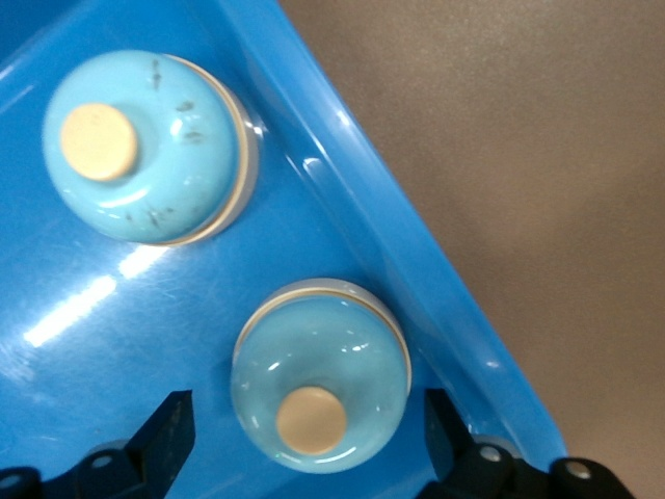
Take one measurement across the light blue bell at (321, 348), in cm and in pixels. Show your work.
Actual size ≈ 6.0 cm
Edge pixels: (321, 279), (321, 473)
Size in the image = 473 - 279 = 194 px
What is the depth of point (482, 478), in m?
0.095
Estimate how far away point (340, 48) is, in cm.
14.0
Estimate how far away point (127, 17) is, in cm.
13.9
